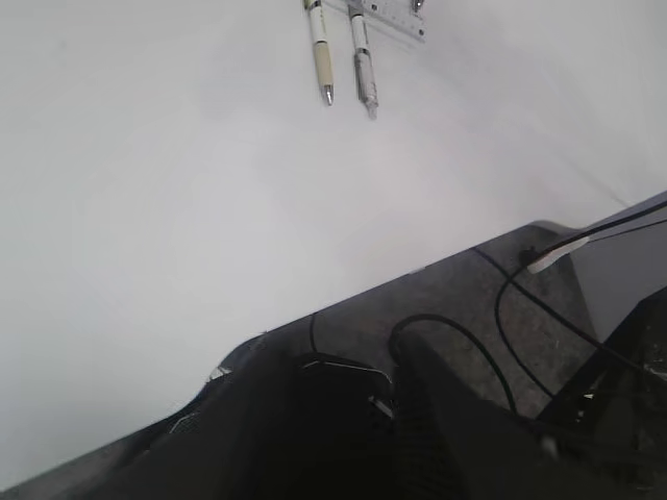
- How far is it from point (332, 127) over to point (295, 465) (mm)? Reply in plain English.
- The actual distance between point (332, 127) and point (295, 465) is close to 527 mm.
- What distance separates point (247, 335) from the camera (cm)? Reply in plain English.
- From the viewpoint of this photo, point (247, 335) is 34.8 cm away.
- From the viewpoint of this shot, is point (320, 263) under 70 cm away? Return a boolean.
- True
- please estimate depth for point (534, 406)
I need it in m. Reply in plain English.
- From the viewpoint of this photo, point (534, 406) is 1.300 m away.
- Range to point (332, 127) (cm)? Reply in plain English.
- The camera is separated from point (332, 127) by 41.9 cm.
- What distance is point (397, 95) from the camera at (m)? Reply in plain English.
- Point (397, 95) lies at roughly 0.456 m from the camera.
